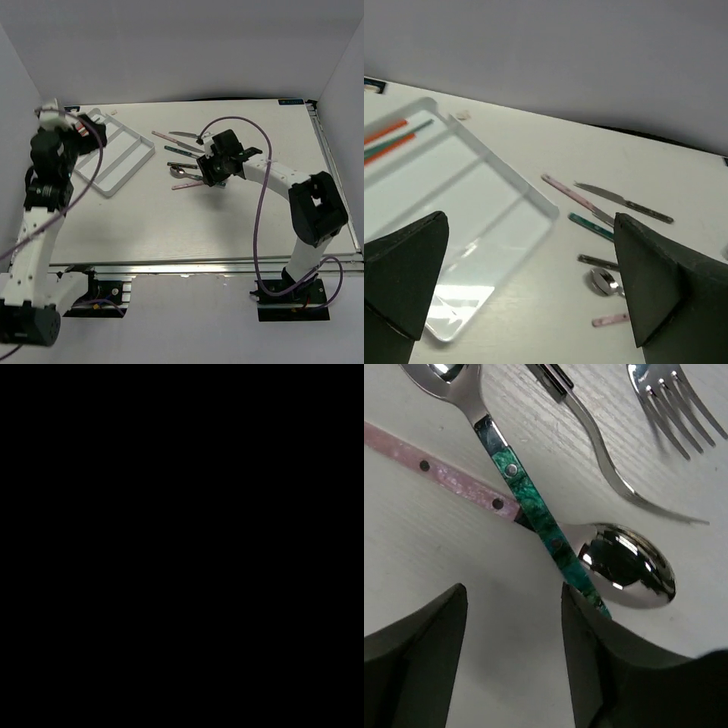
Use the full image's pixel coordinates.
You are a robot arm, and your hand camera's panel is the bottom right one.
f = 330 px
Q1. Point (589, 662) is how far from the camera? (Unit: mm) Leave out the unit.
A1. 81

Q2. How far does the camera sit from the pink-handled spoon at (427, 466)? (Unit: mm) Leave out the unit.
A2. 192

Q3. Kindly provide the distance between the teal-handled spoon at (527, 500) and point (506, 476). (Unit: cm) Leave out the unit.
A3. 1.8

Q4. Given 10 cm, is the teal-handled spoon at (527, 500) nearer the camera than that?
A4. Nope

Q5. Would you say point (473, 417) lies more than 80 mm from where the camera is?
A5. Yep

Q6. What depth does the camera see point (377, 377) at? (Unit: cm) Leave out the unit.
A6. 18.2

